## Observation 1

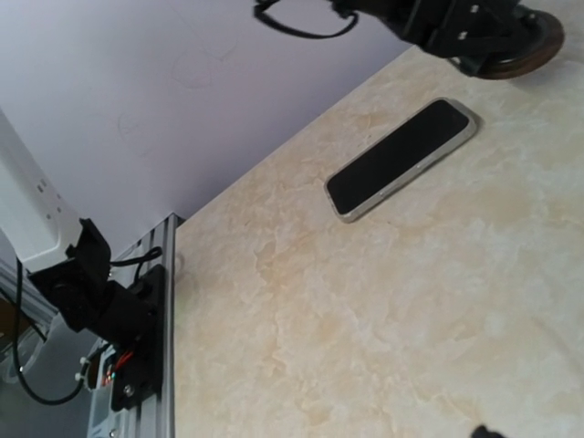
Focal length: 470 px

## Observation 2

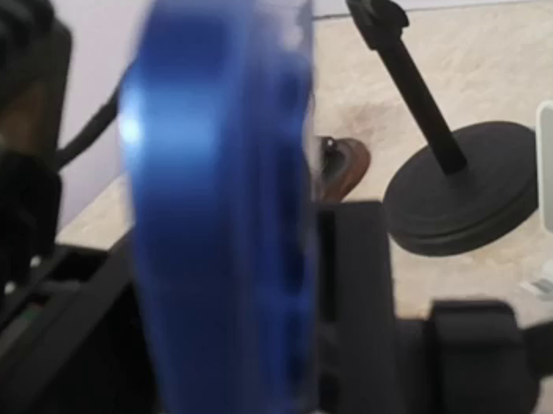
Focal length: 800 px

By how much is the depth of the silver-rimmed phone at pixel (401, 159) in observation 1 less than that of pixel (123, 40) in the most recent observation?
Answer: 501 millimeters
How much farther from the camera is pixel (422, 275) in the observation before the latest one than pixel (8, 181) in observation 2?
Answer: 228 millimeters
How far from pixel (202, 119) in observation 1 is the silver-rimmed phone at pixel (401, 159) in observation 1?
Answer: 315 millimeters
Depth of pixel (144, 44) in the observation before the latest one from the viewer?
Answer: 557 millimeters
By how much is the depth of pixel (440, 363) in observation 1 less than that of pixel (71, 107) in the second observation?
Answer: 619 millimeters
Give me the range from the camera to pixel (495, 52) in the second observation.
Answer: 629 millimeters
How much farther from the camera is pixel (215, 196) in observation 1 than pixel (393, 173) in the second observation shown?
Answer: 124 millimeters
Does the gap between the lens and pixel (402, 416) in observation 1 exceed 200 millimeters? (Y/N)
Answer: Y
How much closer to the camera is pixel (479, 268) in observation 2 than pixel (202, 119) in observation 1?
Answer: 185 millimeters
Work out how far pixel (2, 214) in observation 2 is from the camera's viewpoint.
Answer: 108 millimeters
